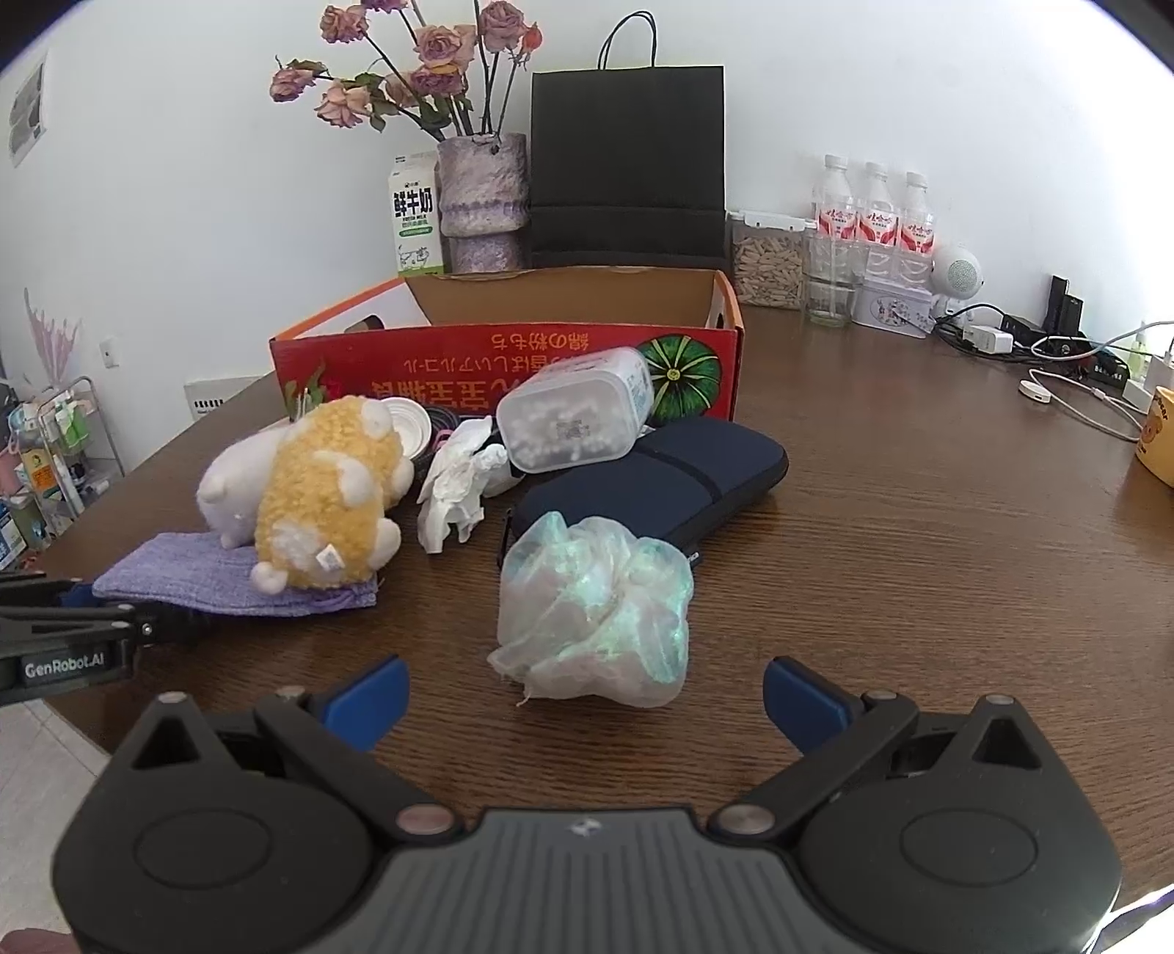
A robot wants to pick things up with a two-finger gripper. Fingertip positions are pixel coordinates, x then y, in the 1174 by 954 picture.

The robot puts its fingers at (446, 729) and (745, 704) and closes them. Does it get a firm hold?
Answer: No

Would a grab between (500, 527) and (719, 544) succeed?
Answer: No

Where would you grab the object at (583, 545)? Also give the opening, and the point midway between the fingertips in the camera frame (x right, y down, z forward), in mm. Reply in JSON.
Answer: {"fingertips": [[467, 629], [720, 622]], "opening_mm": 82, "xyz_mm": [2, 31, 172]}

